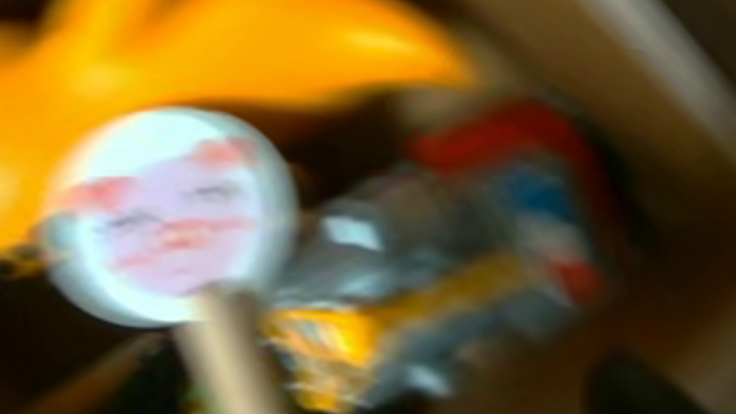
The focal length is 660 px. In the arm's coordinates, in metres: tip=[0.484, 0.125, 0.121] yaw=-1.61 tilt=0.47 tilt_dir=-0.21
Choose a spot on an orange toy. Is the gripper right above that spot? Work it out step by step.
Orange toy: at (219, 13)
Going straight down, the gripper lands at: (356, 302)
Offset right in the image ≈ -0.034 m
Offset up in the image ≈ 0.072 m
Image right, in the arm's axes = (cos(yaw), sin(yaw)) = (cos(-1.61), sin(-1.61)) = (-0.039, -0.999)
Image up, in the arm's axes = (-sin(yaw), cos(yaw)) = (0.999, -0.039)
Move = offset right × image right + offset up × image up = -0.034 × (-0.039, -0.999) + 0.072 × (0.999, -0.039) = (0.073, 0.031) m
Target = tip + move = (0.484, 0.125) + (0.073, 0.031) = (0.557, 0.156) m
Length of the move = √(0.073² + 0.031²) = 0.079 m
Lined up (within 0.02 m)? 0.079 ≥ 0.02, so no
